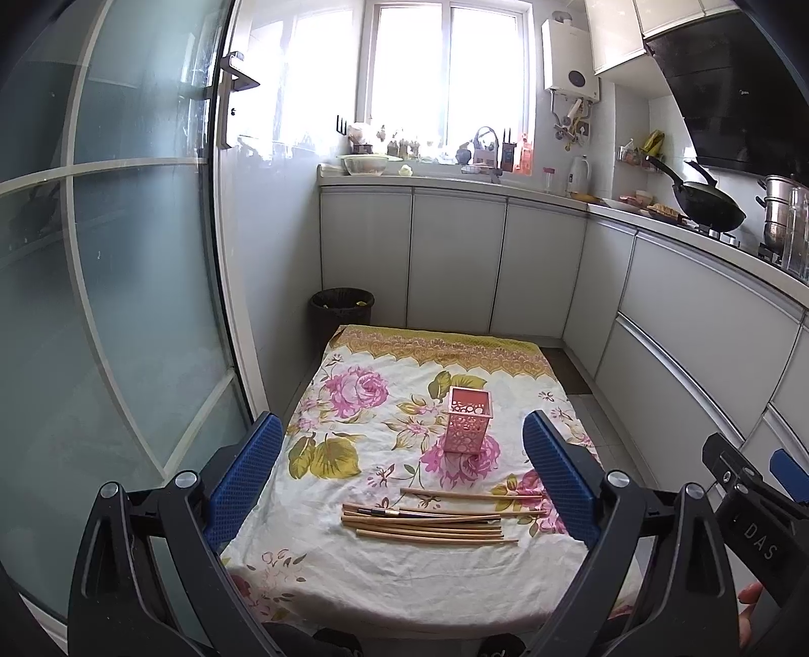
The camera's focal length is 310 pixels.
In reality, the pink perforated utensil holder is 7 cm wide.
Of the floral cloth and the pink perforated utensil holder, the one in front from the camera's view is the floral cloth.
The camera sees the dark waste bin at a depth of 113 cm.
